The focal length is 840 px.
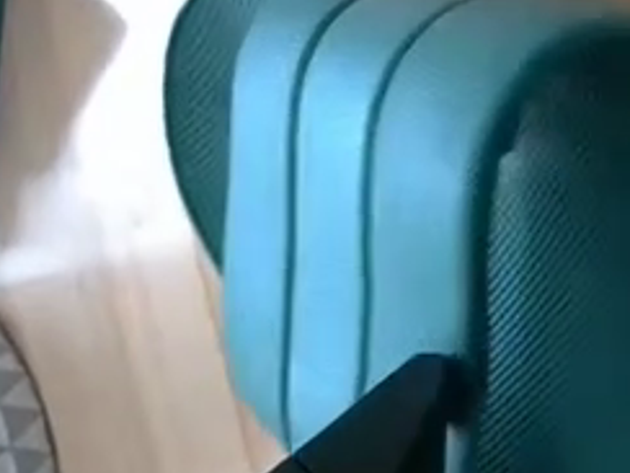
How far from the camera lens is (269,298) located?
0.476 feet

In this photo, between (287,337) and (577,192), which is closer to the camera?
(577,192)

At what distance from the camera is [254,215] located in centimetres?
14.5

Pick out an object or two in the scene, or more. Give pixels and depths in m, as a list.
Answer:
- ribbed strap (419, 195): 0.108 m

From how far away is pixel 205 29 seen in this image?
186 millimetres

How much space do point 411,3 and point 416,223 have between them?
33 millimetres

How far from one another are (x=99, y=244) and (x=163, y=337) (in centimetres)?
4.3

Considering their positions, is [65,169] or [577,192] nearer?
[577,192]

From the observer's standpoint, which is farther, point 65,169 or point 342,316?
point 65,169

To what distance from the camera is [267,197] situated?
14.0 centimetres

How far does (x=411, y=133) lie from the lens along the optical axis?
10.8 cm

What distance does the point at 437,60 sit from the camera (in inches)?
4.23

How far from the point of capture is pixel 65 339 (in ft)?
1.08

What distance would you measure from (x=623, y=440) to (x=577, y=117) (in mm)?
48

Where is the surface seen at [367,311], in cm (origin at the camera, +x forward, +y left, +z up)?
(12.2, -0.8, -1.1)

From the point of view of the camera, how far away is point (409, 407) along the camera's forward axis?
0.09 m

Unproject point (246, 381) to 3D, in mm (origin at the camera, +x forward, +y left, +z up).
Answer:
(157, 12, -26)

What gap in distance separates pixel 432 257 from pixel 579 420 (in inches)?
1.29
